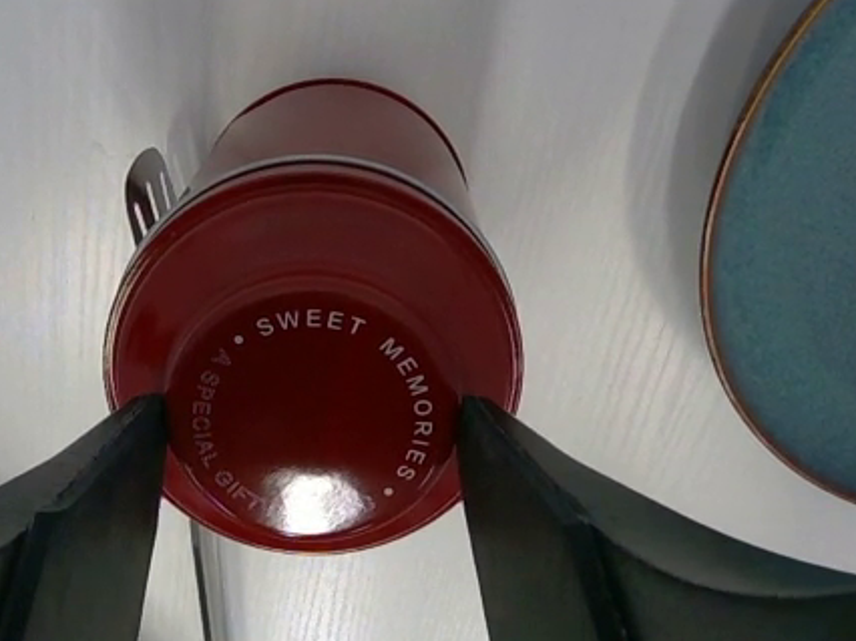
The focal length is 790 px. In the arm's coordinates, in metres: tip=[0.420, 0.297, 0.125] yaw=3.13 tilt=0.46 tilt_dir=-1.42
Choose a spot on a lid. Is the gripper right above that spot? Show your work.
Lid: pixel (314, 310)
Where the gripper would land: (310, 410)
Offset right in the image ≈ 0.002 m
Offset up in the image ≈ 0.022 m
Image right, in the arm's axes = (cos(yaw), sin(yaw)) = (cos(3.13), sin(3.13)) = (-1.000, 0.012)
Image up, in the arm's axes = (-sin(yaw), cos(yaw)) = (-0.012, -1.000)
Move = offset right × image right + offset up × image up = 0.002 × (-1.000, 0.012) + 0.022 × (-0.012, -1.000) = (-0.002, -0.022) m
Goal = tip + move = (0.420, 0.297) + (-0.002, -0.022) = (0.418, 0.275) m
Distance to move = √((-0.002)² + (-0.022)²) = 0.022 m
Lined up (within 0.02 m)? 0.022 ≥ 0.02, so no
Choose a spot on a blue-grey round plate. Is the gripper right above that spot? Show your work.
Blue-grey round plate: pixel (826, 270)
Where the gripper would land: (310, 410)
Offset right in the image ≈ 0.148 m
Offset up in the image ≈ -0.008 m, after correcting for the viewing angle (in raw pixels, the point is above the landing spot)
Image right, in the arm's axes = (cos(yaw), sin(yaw)) = (cos(3.13), sin(3.13)) = (-1.000, 0.012)
Image up, in the arm's axes = (-sin(yaw), cos(yaw)) = (-0.012, -1.000)
Move = offset right × image right + offset up × image up = 0.148 × (-1.000, 0.012) + (-0.008) × (-0.012, -1.000) = (-0.148, 0.010) m
Goal = tip + move = (0.420, 0.297) + (-0.148, 0.010) = (0.272, 0.307) m
Distance to move = √((-0.148)² + 0.010²) = 0.148 m
Lined up (within 0.02 m)? 0.148 ≥ 0.02, so no
